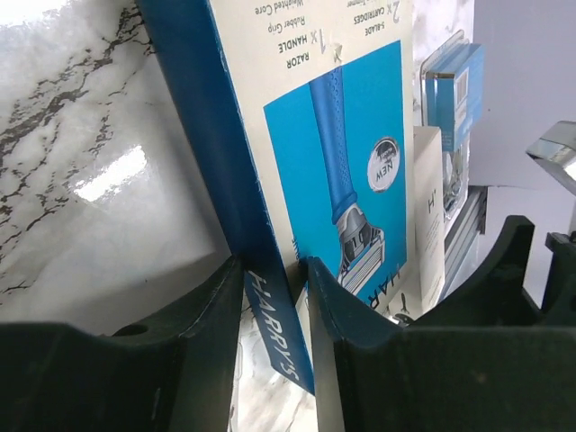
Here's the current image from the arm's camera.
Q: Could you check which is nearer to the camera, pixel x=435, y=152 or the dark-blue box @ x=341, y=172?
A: dark-blue box @ x=341, y=172
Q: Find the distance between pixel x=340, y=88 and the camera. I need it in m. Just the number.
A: 0.135
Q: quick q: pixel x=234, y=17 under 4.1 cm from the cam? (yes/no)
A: No.
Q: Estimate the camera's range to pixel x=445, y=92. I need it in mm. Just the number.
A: 283
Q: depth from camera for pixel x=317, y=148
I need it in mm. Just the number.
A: 132
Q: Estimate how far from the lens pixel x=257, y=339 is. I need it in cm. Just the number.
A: 18.6
